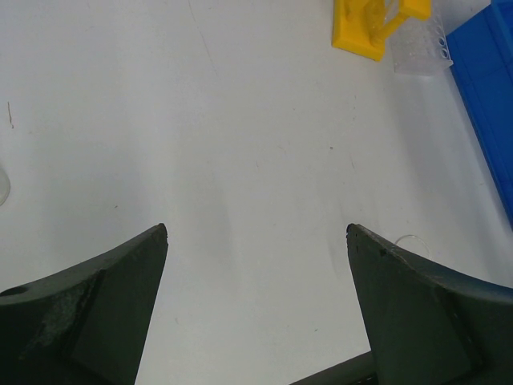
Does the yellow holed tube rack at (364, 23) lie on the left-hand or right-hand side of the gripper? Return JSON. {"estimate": "right"}
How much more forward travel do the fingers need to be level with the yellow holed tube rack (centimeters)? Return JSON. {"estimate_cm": 36.9}
